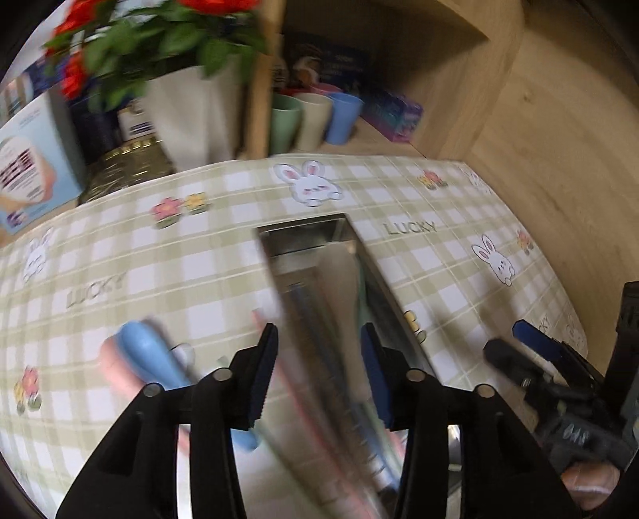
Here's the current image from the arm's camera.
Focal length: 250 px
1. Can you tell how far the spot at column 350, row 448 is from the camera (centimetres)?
15.8 cm.
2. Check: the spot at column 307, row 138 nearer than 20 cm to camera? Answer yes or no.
No.
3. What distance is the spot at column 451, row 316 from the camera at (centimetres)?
24.7 cm.
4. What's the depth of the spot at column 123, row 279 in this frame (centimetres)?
20.3 cm.
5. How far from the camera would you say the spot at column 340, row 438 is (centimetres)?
16.2 cm.
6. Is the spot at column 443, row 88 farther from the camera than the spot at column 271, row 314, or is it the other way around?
The spot at column 443, row 88.
